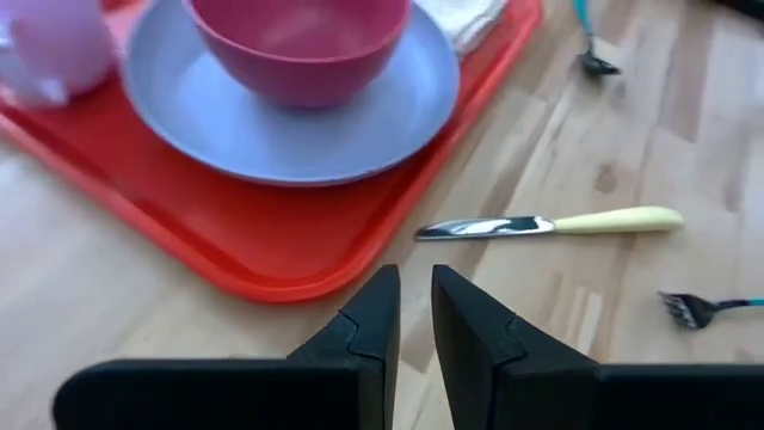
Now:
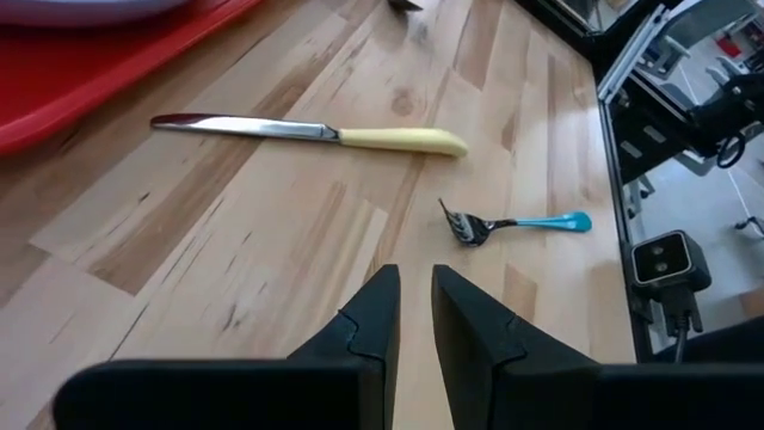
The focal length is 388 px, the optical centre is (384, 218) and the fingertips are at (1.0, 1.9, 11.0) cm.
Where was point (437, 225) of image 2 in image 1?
[653, 307]
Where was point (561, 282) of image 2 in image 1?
out of view
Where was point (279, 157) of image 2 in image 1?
[506, 252]
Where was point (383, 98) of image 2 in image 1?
[587, 178]
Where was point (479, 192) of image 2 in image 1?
[699, 268]
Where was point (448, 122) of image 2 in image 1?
[657, 191]
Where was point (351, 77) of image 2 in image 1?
[556, 160]
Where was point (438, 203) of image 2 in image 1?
[653, 285]
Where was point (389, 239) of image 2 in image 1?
[606, 323]
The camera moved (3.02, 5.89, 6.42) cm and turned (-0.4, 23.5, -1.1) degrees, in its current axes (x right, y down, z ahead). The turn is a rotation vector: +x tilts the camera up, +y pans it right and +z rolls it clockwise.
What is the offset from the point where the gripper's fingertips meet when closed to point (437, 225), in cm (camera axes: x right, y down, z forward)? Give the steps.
Same point in image 1: (653, 307)
Lens distortion: small
Without the rotation = (653, 307) rotated by (0.4, -23.5, 1.1) degrees = (460, 293)
Disparity in y = 293 − 225 = 68 px
Pixels from centre = 293 − 218 = 75 px
Depth = (focal length × move down − pixels from centre × move ahead) / disparity = (388 × 5.89 − 75 × 6.42) / 68 = (2285.32 − 481.5) / 68 = 1803.82 / 68 = 26.5 cm
Right of the camera = (x − centre x) × depth / focal length = (437 − 384) × 26.5 / 388 = 3.6 cm
Down from the camera = (y − centre y) × depth / focal length = (225 − 218) × 26.5 / 388 = 0.5 cm
Offset = (right, down, depth) − fingertips = (3.6, 0.5, 26.5) − (1.0, 1.9, 11.0) = (2.6, -1.4, 15.5) cm
Would closing now pinch that exact spot? no
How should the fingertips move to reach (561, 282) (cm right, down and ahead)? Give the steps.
Same point in image 1: out of view, so can't triangulate
Depth ≈ 29.9 cm
Right of the camera = (x − centre x) × depth / focal length = (561 − 384) × 29.9 / 388 = 13.6 cm
Down from the camera = (y − centre y) × depth / focal length = (282 − 218) × 29.9 / 388 = 4.9 cm
Offset = (right, down, depth) − fingertips = (13.6, 4.9, 29.9) − (1.0, 1.9, 11.0) = (12.6, 3.0, 18.9) cm
Would closing now pinch that exact spot? no
